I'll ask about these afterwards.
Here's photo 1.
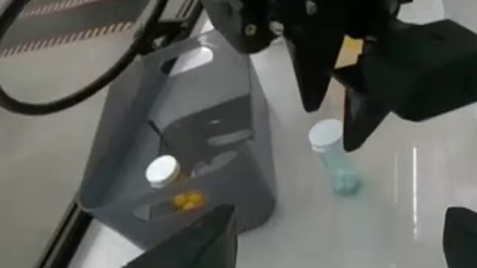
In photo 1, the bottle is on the right.
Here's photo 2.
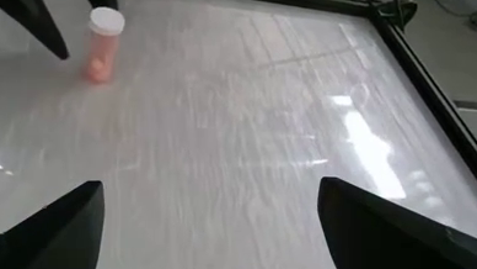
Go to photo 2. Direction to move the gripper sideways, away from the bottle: right.
